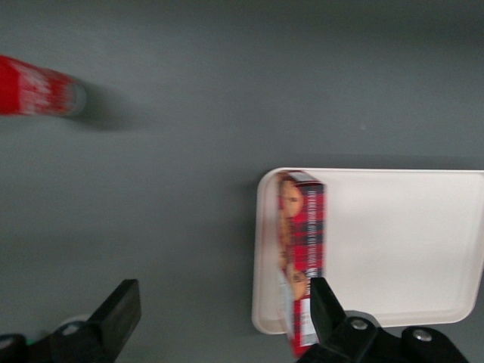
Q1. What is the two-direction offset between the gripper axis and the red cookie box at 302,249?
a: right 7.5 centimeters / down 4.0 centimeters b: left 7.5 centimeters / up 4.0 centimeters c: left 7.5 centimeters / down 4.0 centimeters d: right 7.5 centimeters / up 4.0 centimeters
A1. a

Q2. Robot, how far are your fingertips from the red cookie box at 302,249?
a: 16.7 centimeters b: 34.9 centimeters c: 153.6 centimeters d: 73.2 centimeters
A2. a

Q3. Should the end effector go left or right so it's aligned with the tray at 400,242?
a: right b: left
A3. a

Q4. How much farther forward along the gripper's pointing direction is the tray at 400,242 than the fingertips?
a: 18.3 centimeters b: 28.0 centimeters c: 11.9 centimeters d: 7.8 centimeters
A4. b

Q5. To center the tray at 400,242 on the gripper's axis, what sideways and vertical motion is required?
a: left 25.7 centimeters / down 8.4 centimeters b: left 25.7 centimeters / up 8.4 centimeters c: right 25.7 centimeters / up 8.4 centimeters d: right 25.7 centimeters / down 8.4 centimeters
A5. d

